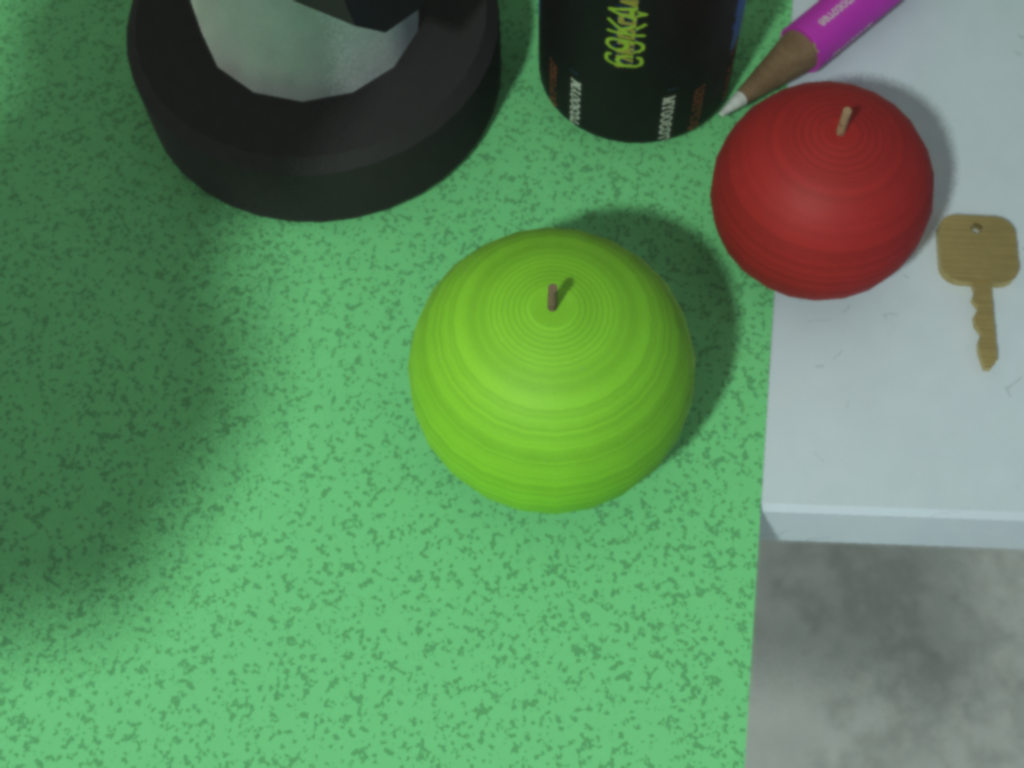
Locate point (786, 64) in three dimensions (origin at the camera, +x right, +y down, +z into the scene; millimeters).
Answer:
(92, -107, 459)

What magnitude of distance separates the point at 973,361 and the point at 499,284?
0.164m

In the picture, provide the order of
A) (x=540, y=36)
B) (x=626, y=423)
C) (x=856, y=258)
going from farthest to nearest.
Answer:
1. (x=540, y=36)
2. (x=856, y=258)
3. (x=626, y=423)

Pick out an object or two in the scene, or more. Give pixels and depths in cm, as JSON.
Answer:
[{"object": "key", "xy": [978, 268], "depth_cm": 43.7}]

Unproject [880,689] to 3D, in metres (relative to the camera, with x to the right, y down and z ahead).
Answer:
(0.324, 0.269, 1.204)

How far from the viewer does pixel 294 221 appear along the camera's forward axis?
1.470 feet

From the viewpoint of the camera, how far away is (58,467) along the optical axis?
417 mm

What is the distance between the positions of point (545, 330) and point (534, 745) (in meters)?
0.117

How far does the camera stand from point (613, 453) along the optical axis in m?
0.357

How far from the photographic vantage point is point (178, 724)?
0.383m

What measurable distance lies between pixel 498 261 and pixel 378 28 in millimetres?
74

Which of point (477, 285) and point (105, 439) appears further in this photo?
point (105, 439)

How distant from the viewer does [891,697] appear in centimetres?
120.1

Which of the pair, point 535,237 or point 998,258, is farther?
point 998,258

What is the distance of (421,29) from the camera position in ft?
1.451

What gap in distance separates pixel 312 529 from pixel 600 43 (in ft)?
0.559

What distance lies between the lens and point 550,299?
347 millimetres

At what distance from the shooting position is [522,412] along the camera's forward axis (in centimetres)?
34.9
